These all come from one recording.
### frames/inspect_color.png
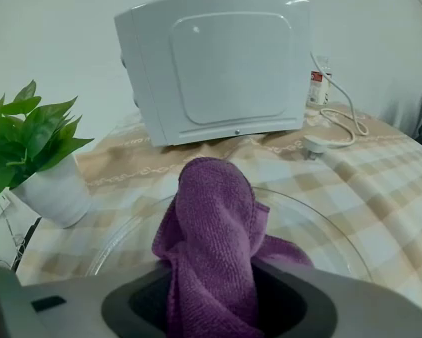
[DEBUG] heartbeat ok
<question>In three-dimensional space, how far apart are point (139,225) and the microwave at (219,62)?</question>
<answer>24.7cm</answer>
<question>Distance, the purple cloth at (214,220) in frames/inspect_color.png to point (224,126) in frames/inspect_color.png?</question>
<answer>21.6cm</answer>
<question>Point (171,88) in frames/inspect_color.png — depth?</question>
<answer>22.5cm</answer>
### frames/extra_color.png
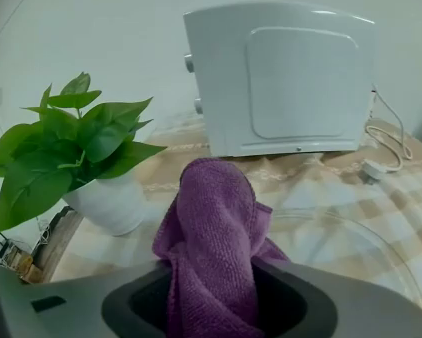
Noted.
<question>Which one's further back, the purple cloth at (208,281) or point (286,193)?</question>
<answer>Point (286,193)</answer>
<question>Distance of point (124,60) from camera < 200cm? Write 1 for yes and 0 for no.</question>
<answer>1</answer>
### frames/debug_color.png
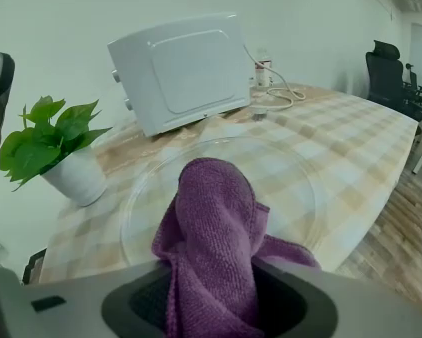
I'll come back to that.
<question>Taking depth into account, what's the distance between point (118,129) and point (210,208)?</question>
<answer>72.8cm</answer>
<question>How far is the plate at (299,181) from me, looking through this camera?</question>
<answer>17.1cm</answer>
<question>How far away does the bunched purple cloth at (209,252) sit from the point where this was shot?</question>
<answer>7.5cm</answer>
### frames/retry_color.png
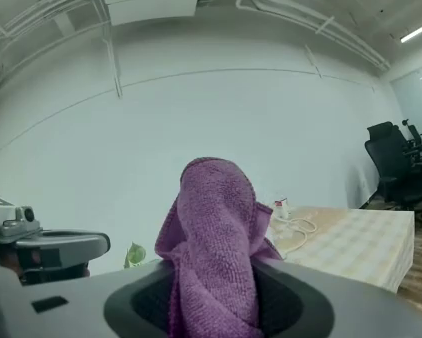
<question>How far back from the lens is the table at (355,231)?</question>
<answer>38.5cm</answer>
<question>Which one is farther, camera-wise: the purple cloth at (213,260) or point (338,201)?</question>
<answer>Point (338,201)</answer>
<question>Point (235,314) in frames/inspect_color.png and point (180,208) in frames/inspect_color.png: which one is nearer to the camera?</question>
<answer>Point (235,314) in frames/inspect_color.png</answer>
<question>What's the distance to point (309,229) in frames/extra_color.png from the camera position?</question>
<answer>14.2cm</answer>
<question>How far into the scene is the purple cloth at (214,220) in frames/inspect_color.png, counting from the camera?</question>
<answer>7.9cm</answer>
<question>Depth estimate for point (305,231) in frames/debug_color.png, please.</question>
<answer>12.0cm</answer>
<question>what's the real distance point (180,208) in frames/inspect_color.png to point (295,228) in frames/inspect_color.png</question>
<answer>11.3cm</answer>
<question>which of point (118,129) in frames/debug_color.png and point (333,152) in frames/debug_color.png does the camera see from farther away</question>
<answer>Point (118,129) in frames/debug_color.png</answer>
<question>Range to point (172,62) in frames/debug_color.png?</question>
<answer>29.6cm</answer>
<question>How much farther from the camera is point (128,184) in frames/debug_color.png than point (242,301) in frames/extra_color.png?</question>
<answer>19.6cm</answer>
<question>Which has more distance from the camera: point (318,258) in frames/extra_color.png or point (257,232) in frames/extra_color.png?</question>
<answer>Point (318,258) in frames/extra_color.png</answer>
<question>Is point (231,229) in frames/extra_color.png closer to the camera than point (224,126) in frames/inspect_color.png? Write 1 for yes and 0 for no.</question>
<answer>1</answer>
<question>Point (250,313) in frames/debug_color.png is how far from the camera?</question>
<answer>5.9cm</answer>
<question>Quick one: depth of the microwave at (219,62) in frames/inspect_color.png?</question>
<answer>20.4cm</answer>
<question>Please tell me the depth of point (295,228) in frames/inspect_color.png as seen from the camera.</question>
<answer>12.8cm</answer>
